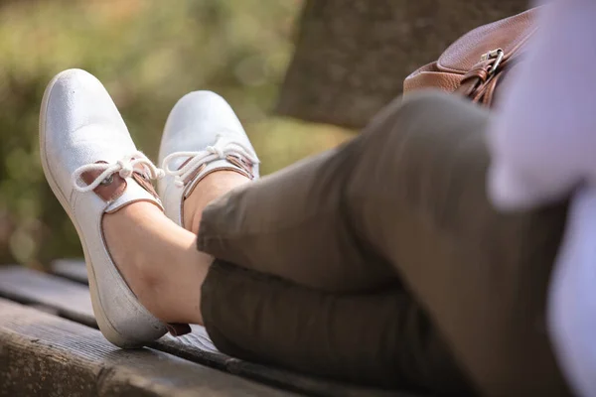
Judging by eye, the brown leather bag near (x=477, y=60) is one hundred twenty-seven centimetres from the camera.
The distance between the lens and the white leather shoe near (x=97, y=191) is one hundred twenty centimetres.
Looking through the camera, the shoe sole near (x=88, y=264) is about one hundred twenty centimetres away.
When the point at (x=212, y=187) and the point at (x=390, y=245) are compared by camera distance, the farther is the point at (x=212, y=187).
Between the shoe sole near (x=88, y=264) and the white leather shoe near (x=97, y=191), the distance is seven centimetres.
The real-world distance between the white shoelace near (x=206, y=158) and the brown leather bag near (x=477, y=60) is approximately twenty-nine centimetres.
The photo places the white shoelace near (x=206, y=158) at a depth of one hundred thirty-two centimetres.
